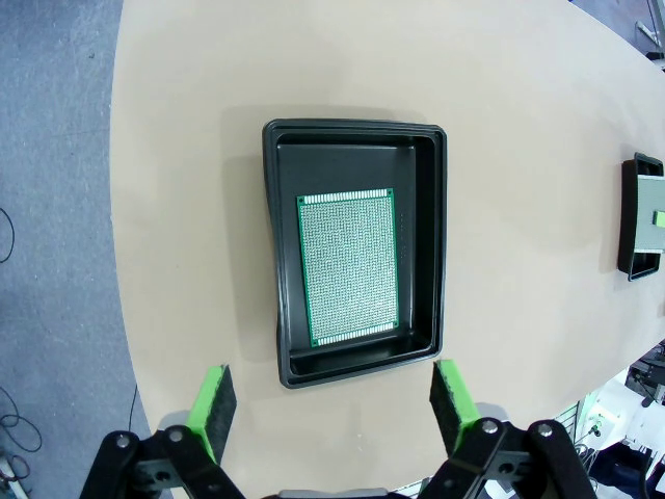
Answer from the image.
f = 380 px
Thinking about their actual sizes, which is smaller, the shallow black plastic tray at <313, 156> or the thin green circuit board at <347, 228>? the thin green circuit board
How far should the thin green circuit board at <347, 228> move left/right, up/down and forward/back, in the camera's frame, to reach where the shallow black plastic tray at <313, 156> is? left: 2.6cm, up: 5.2cm and back: 1.8cm
